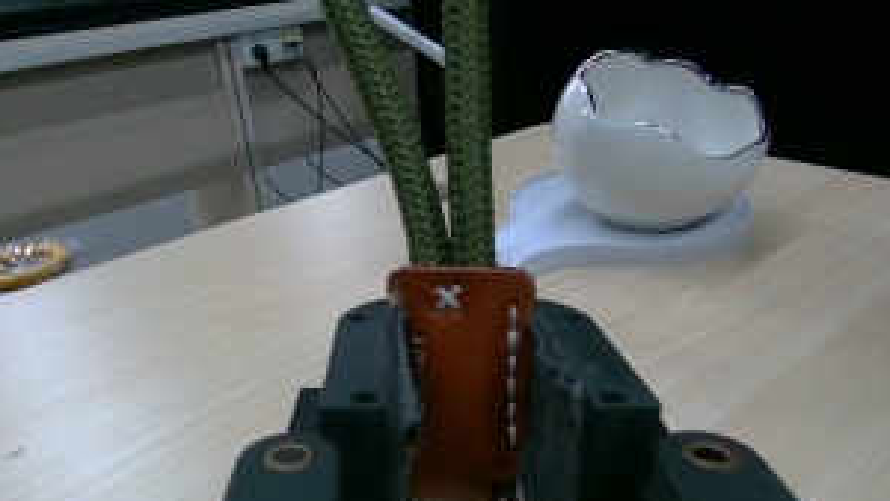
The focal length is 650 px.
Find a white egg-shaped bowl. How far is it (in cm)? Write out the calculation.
Position in the image: (660, 131)
Edges: (554, 129), (759, 160)
Span in pixels = √((759 - 554)² + (160 - 129)²) = 207 px
Actual span ≈ 12.5 cm
Distance from the camera = focal length · actual span / span in pixels = 650 · 12.5 / 207 = 39.3 cm
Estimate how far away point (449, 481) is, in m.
0.10
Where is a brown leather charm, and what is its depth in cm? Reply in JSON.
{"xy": [467, 303], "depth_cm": 9.8}
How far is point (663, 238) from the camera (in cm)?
41.9
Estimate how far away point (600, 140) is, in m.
0.39
